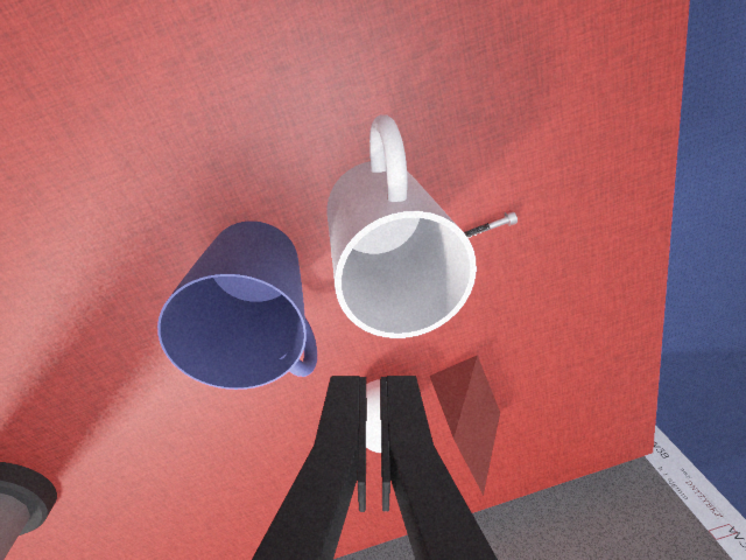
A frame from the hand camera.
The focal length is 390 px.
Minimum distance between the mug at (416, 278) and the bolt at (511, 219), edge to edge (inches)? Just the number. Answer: 1.3
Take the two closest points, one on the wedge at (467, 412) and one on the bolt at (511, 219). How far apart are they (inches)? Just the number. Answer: 5.1
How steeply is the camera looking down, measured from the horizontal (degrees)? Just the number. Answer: 60
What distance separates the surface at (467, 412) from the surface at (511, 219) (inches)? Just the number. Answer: 6.8
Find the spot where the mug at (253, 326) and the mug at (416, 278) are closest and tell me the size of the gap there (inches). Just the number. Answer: 1.0
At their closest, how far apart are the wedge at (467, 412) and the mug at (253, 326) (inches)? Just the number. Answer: 5.2
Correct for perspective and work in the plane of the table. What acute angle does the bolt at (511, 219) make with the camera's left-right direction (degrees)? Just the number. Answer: 19
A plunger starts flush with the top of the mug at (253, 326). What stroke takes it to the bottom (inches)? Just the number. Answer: 3.5
